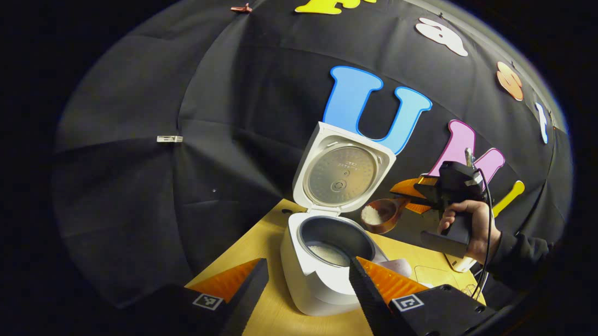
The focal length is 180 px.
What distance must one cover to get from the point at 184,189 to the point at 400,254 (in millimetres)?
923

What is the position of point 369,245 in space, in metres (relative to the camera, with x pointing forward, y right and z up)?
(0.385, 0.181, -0.225)

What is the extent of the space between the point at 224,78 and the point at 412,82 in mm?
613

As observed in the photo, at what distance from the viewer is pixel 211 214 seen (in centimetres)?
65.7

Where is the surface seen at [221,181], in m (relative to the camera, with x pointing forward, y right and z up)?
(0.657, -0.313, -0.058)

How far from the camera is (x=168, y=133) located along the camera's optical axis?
0.428 meters

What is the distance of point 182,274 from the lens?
1.700ft

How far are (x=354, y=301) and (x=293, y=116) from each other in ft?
1.877

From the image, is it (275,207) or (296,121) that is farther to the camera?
(275,207)

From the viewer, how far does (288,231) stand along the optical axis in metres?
0.367

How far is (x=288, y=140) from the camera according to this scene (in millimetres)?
595

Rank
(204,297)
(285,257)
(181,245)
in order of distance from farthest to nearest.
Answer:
(181,245) > (285,257) > (204,297)

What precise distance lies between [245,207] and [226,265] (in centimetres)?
42.5

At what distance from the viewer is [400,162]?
20.22 inches

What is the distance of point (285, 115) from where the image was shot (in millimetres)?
560

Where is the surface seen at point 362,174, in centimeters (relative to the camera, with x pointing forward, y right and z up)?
(44.0, 16.6, -1.9)

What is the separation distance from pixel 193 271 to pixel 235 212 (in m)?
0.429

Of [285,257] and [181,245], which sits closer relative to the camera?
[285,257]

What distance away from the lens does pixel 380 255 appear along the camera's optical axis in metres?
0.345

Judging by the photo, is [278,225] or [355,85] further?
[278,225]

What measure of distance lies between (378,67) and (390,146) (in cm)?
29.6

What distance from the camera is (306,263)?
0.271 metres

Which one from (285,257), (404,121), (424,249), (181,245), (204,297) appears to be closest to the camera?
(204,297)
